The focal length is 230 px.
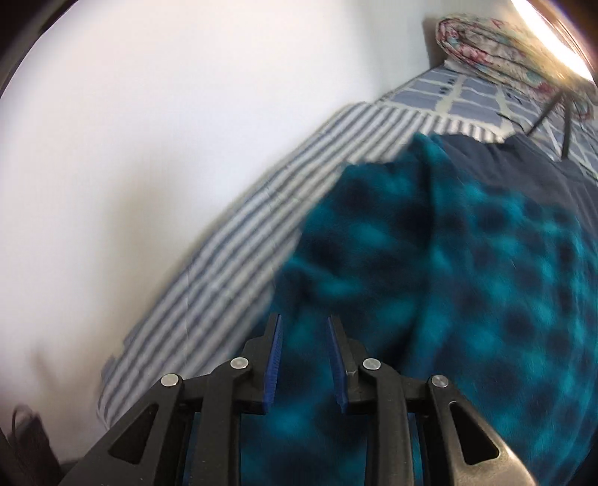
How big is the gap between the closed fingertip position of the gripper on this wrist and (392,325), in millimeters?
65

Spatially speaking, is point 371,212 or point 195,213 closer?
point 371,212

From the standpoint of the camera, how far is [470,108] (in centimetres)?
31.8

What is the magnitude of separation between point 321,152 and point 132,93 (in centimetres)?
25.7

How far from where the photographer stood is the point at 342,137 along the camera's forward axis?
1.004 feet

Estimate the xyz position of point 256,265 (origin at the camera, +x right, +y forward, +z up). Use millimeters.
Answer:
(-42, 233, -10)

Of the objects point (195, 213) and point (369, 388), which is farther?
point (195, 213)

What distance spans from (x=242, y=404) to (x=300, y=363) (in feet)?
0.310

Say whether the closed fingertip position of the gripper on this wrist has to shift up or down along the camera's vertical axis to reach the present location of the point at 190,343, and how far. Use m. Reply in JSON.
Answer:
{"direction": "down", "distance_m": 0.053}

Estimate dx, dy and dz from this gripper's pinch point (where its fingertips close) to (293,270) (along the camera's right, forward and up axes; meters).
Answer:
(-0.006, 0.063, 0.024)

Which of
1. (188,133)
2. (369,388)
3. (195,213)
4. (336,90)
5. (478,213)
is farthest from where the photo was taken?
(336,90)

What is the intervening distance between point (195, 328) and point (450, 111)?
55.9cm

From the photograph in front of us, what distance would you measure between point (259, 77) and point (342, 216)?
222mm

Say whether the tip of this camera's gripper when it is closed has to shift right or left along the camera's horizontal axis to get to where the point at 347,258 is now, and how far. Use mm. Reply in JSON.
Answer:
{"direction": "right", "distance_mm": 38}

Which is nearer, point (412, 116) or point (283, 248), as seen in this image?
point (283, 248)

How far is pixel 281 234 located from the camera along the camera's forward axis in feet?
0.804

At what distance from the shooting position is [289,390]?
0.140m

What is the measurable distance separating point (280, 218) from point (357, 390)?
0.217 m

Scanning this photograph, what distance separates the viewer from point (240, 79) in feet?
0.720

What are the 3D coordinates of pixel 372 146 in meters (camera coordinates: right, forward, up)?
(0.100, 0.277, 0.148)

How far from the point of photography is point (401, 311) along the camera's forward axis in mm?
146

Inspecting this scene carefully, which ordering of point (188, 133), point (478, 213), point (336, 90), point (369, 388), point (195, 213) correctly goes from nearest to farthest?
1. point (369, 388)
2. point (478, 213)
3. point (188, 133)
4. point (195, 213)
5. point (336, 90)

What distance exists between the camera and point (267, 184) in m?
0.296

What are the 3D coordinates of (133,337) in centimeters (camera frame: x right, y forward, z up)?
(-21.3, 22.9, -10.7)

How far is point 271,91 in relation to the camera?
0.850ft

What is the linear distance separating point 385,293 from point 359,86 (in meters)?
0.440

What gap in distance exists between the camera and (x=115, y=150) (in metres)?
0.160
